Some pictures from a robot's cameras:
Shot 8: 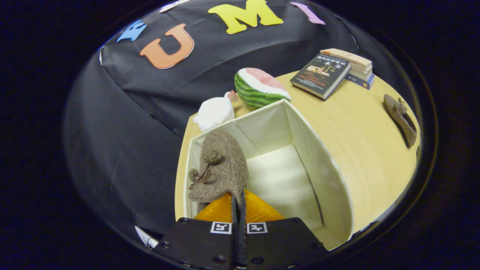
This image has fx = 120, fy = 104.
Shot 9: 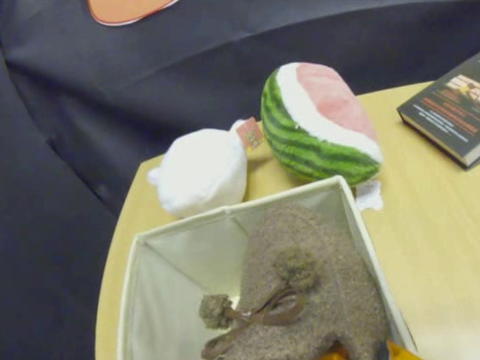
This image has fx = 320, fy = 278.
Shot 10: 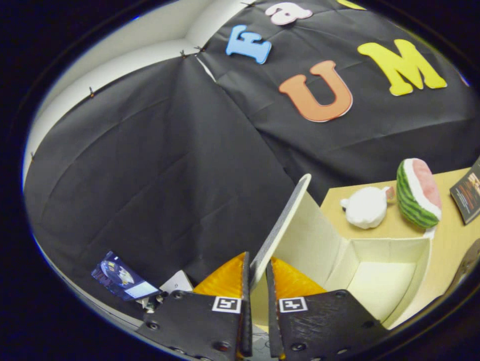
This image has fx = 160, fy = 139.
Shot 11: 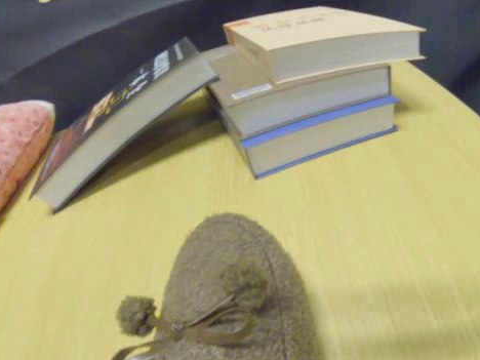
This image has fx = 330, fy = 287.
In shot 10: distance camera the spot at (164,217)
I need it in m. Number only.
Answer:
0.770
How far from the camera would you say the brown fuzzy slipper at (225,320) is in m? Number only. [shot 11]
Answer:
0.130
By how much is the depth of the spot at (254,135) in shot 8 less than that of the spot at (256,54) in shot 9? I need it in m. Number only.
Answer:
0.427
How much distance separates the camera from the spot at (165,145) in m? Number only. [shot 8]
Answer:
0.732
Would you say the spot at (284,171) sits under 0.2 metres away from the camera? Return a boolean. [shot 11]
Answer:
False
